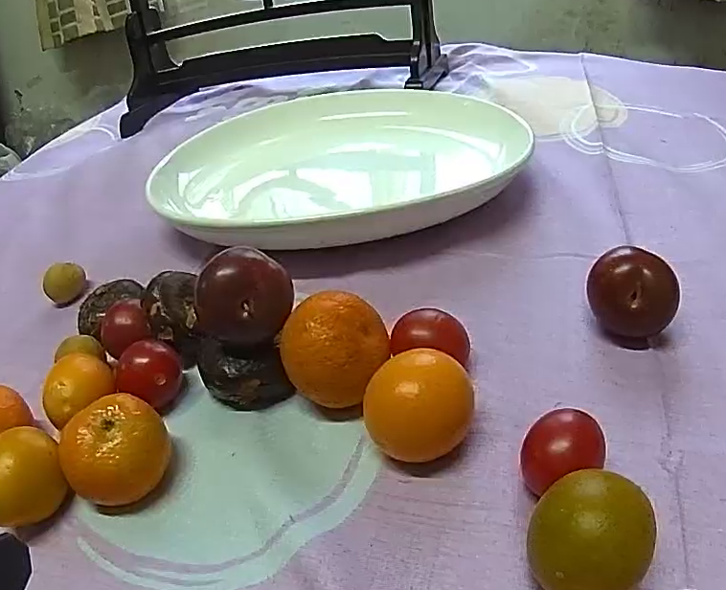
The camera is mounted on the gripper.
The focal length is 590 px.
The camera is separated from the lone plum at (631, 290) by 22.7 centimetres.
The distance from the camera to the greenish fruit at (592, 536) comes out to 13.2 centimetres.
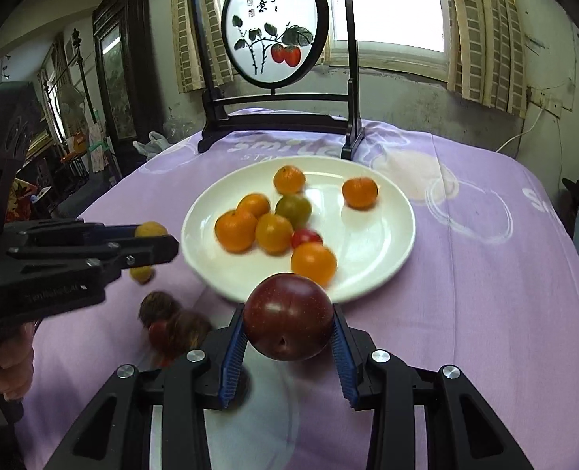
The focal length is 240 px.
The camera is separated from point (256, 269) by 23.5 centimetres.
The distance from the camera to the dark plum at (288, 321) comes out to 9.1 centimetres.
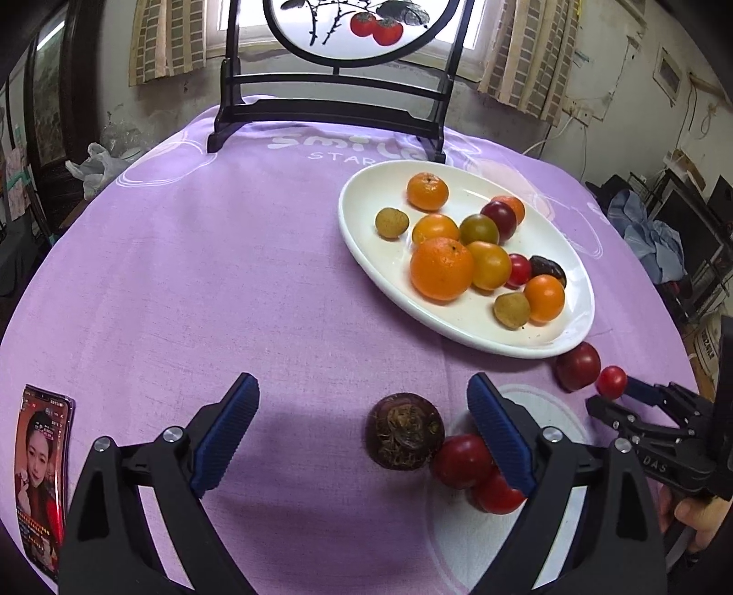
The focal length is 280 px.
The camera is separated from the brown rough-skinned fruit at (404, 430) by 12.8 centimetres.
The distance from the camera to point (531, 141) comes out to 88.4 centimetres.
